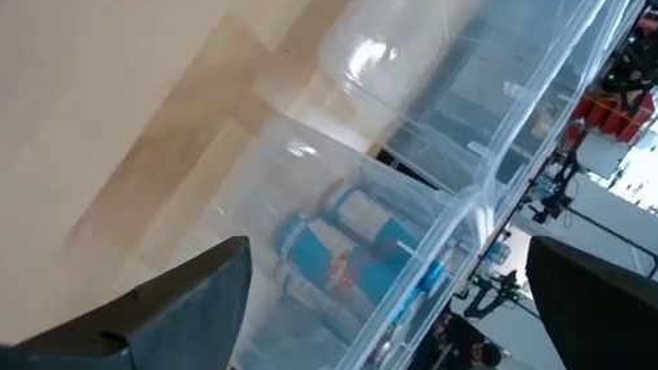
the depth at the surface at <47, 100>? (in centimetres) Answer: 18.9 cm
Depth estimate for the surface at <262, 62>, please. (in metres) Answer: 0.267 m
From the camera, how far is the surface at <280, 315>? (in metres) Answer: 0.241 m
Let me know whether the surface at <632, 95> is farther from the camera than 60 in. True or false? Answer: True
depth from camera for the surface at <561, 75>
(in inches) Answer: 16.9 in
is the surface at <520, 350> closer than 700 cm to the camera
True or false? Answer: True
